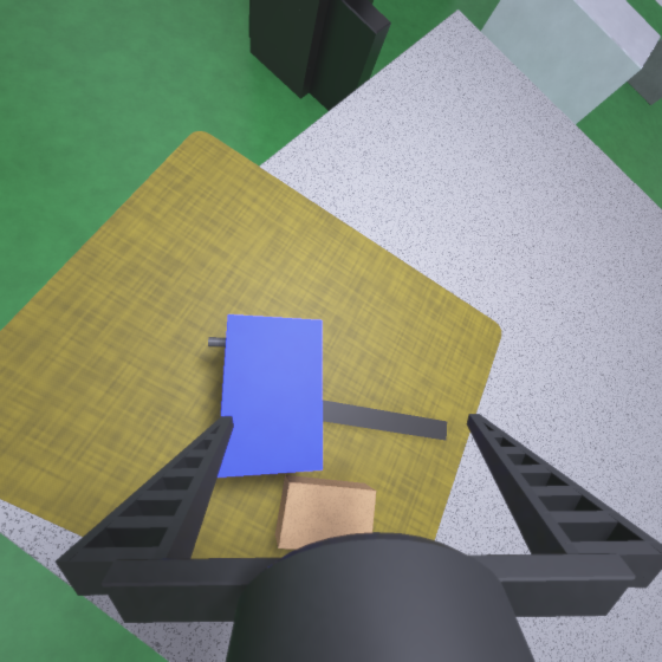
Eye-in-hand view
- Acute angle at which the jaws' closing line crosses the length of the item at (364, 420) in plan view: 10 deg
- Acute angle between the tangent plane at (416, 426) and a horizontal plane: 0 deg
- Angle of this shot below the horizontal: 70 deg
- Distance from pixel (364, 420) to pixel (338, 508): 9.2 centimetres
